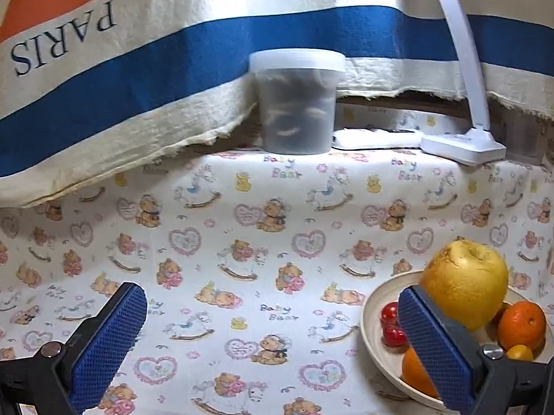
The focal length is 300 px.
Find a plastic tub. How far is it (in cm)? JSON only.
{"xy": [297, 81], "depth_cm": 27.6}
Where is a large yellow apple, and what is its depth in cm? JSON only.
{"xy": [465, 277], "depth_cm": 20.4}
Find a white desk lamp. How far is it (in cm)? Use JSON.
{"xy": [476, 147], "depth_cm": 28.3}
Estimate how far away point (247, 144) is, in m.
0.341
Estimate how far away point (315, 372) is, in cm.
20.4
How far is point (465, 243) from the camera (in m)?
0.236
